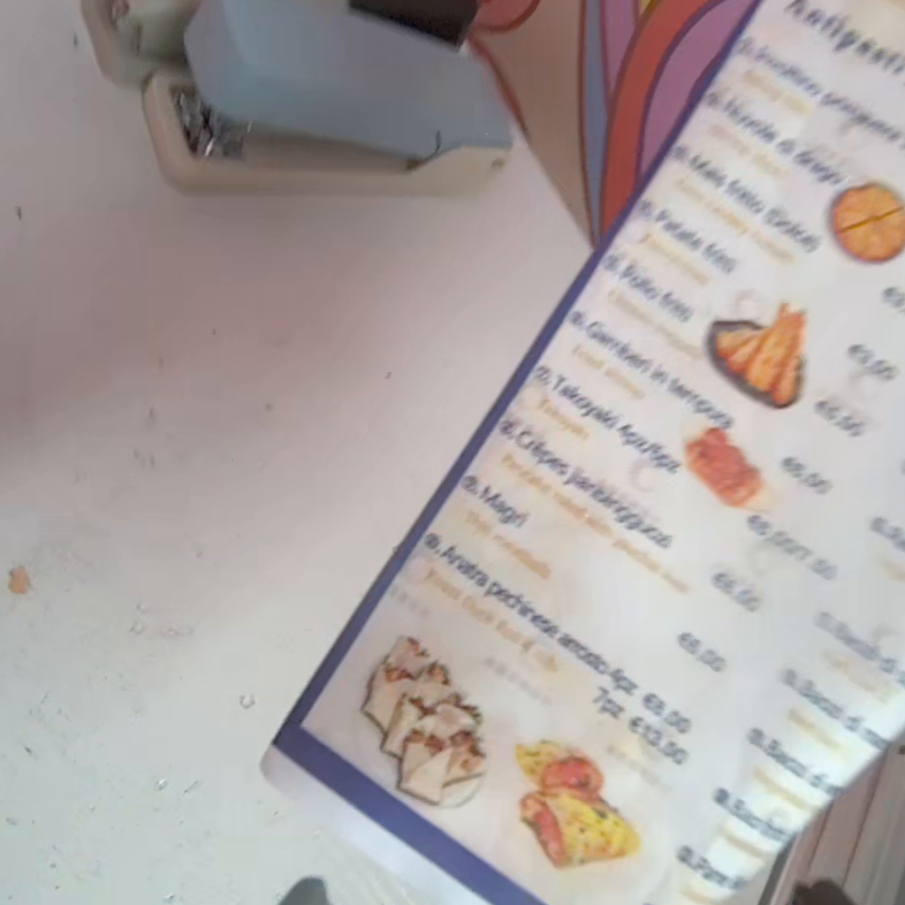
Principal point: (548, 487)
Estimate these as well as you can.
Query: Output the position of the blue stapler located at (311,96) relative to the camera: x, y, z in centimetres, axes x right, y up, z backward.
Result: (-8.9, 13.2, -27.8)
